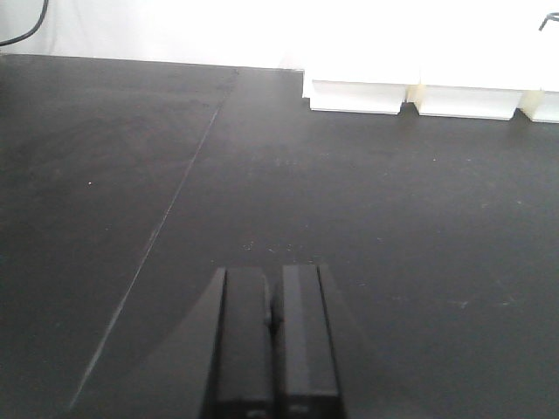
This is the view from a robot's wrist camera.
[request] Please determine how far apart the spot at <155, 103> and the spot at <224, 216> are. Give it in cm.
[reply] 31.2
[request] Given the spot at <401, 313> and the spot at <65, 209>, return the one closer to the camera.
[reply] spot at <401, 313>
[request] The spot at <322, 250> — depth? Give it in cm.
[reply] 36.9
[request] Say the depth of the spot at <238, 390>. Give it in cm.
[reply] 7.4
[request] Depth estimate for the spot at <180, 368>, please. Give it in cm.
[reply] 7.3
